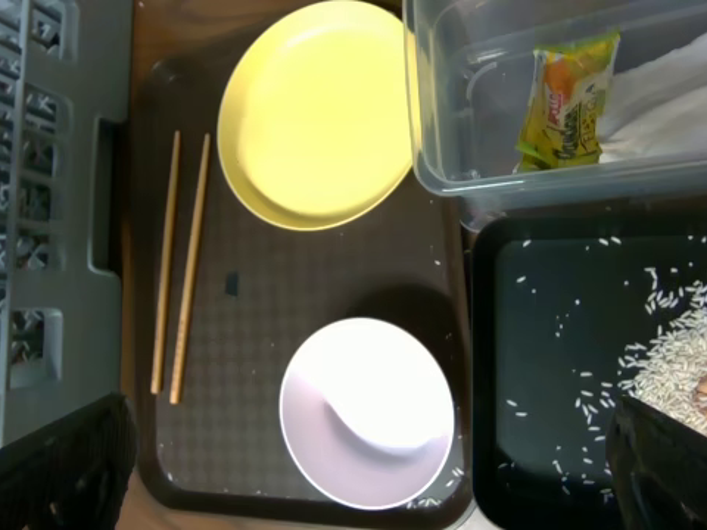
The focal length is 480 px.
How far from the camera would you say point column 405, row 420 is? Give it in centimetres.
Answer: Roughly 33.6 centimetres.
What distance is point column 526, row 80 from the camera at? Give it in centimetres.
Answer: Roughly 32.6 centimetres.
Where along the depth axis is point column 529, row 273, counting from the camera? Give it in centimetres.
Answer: Roughly 31.7 centimetres.
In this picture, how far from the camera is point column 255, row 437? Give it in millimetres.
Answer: Roughly 387 millimetres.
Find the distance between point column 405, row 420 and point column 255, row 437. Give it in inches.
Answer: Roughly 5.1 inches.
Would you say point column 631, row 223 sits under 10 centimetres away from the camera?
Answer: No.
